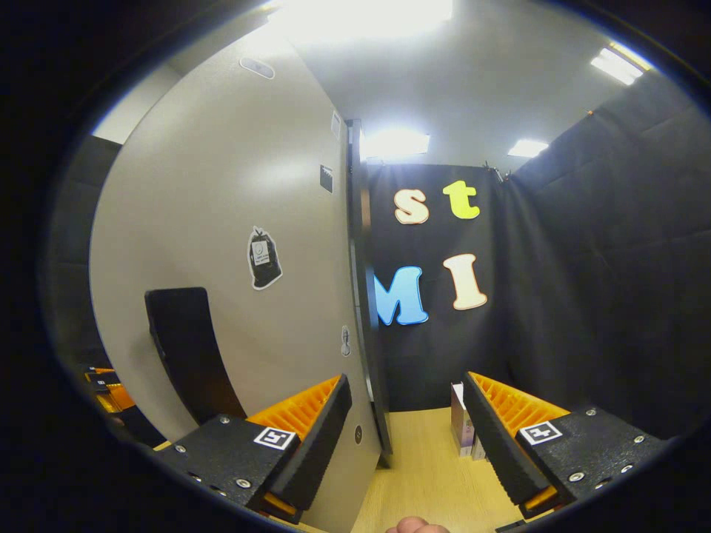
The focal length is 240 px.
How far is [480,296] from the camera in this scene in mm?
975

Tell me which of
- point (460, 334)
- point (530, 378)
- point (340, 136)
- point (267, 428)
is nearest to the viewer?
point (267, 428)

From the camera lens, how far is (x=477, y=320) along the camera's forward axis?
3.105 feet

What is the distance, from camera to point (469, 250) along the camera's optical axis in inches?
41.74

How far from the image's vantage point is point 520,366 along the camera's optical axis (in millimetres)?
761

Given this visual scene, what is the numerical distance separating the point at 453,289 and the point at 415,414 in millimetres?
702

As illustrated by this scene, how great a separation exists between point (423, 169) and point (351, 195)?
3.504 feet

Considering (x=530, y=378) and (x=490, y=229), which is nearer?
(x=530, y=378)

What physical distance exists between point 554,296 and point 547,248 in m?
0.24

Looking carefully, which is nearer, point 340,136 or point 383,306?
point 340,136

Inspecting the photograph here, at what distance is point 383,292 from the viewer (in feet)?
3.41

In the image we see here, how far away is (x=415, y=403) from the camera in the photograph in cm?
88.4

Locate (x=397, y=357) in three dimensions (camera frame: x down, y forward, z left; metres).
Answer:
(0.451, 0.957, -0.170)

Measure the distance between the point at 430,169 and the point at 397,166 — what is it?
7.85 inches

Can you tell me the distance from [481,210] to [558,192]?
496 mm

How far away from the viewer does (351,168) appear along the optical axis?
40.8cm

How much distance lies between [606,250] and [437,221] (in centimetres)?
82.7

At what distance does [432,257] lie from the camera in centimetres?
108.1

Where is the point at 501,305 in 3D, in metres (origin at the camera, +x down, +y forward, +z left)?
(0.206, 0.935, -0.666)

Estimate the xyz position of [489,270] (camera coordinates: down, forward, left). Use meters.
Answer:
(0.020, 1.001, -0.632)

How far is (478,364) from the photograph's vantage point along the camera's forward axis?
884 millimetres

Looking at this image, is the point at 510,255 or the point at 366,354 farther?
the point at 510,255

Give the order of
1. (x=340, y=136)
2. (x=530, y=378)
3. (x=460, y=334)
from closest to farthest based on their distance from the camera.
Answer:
1. (x=340, y=136)
2. (x=530, y=378)
3. (x=460, y=334)
